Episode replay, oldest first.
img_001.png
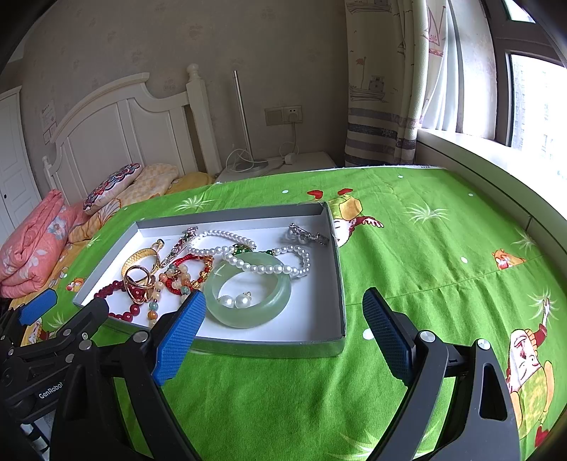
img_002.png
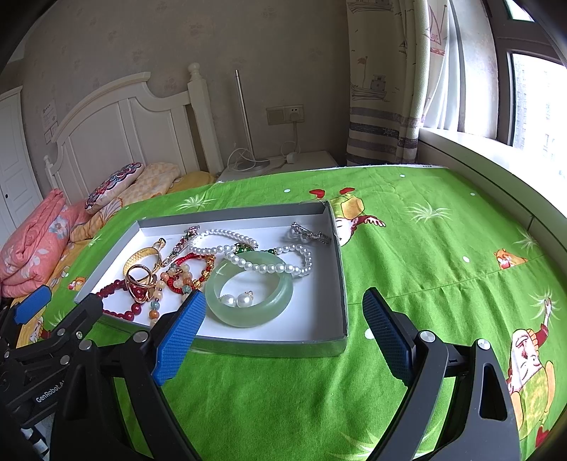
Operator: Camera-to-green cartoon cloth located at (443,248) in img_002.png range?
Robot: 20.0 cm
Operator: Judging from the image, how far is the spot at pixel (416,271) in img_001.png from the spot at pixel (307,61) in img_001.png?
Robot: 100.5 cm
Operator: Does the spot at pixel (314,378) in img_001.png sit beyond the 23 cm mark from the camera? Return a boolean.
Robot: false
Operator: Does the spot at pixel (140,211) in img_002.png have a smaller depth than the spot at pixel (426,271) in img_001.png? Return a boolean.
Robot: false
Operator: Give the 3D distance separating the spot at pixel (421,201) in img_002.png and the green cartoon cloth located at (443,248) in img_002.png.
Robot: 11.3 cm
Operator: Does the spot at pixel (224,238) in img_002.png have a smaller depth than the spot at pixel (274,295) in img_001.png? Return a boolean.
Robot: false
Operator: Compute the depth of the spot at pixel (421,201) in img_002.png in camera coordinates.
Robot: 28.5 cm
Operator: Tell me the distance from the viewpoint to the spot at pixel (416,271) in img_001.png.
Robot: 18.5 cm
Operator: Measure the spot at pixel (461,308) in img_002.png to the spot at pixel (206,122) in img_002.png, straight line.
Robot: 108.7 cm
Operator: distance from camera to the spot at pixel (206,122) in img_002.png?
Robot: 88.3 cm
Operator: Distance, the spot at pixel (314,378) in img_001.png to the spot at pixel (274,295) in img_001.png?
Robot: 7.0 cm
